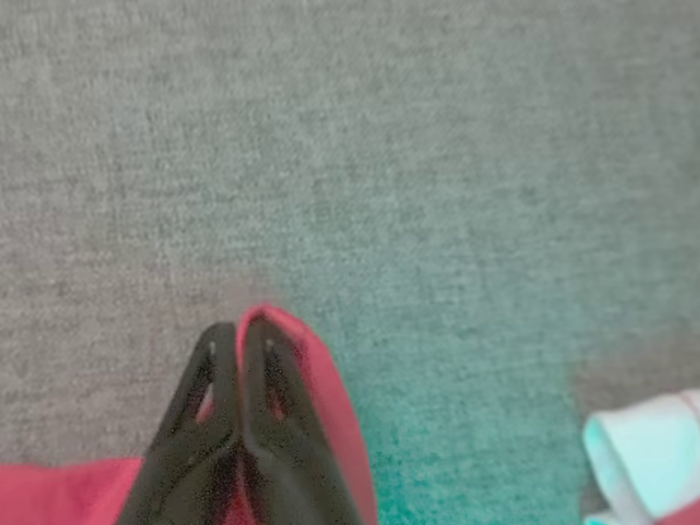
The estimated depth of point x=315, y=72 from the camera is 117 millimeters.
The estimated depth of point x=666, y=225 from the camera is 125 millimeters.
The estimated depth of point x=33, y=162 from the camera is 103 millimeters.
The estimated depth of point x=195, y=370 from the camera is 87 millimeters.
